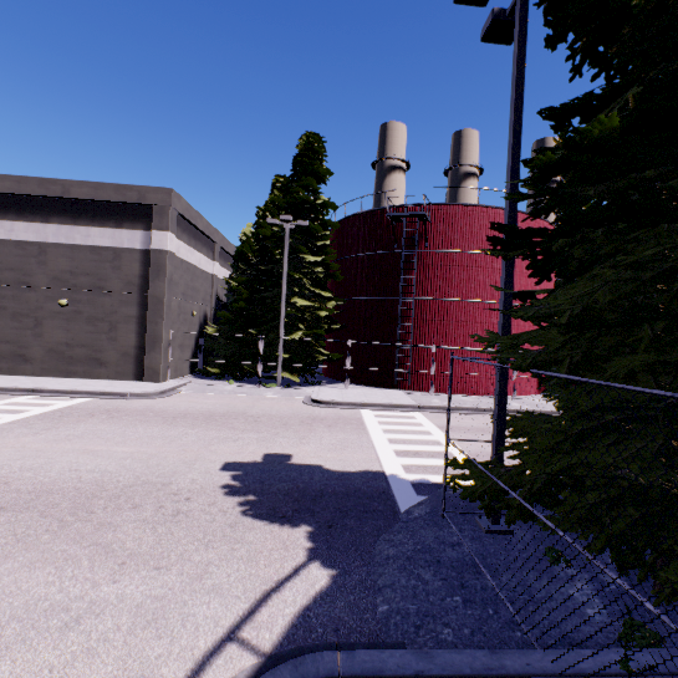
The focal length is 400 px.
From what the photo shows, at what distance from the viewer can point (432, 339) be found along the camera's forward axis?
2535 centimetres

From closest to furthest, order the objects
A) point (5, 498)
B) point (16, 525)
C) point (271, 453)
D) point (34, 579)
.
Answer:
1. point (34, 579)
2. point (16, 525)
3. point (5, 498)
4. point (271, 453)

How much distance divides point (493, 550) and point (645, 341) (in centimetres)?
409

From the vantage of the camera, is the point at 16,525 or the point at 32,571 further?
the point at 16,525

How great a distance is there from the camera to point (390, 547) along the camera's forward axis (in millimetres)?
6505

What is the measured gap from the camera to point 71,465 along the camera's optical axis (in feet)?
32.8

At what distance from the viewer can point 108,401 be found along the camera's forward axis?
18.3 m

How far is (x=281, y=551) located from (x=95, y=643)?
259 cm

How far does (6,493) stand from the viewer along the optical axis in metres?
8.32

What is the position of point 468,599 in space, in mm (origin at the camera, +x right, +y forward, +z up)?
(1732, 5198, -3433)

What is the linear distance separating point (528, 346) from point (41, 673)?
89.9 ft

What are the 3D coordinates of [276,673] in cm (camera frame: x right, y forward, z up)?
(-57, 381, -314)

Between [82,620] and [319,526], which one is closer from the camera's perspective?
[82,620]

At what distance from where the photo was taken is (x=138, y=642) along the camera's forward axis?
14.9 ft

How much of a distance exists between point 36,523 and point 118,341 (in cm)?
1775

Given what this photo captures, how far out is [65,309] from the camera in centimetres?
2306

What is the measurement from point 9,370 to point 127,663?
80.9 feet

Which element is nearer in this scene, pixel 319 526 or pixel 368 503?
pixel 319 526

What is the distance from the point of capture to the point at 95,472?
9634mm

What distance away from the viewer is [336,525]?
736 cm

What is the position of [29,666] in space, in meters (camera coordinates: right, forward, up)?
(-3.09, 4.22, -3.29)

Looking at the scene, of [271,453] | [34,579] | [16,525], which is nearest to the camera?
[34,579]

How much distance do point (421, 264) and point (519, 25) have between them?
18.7 meters
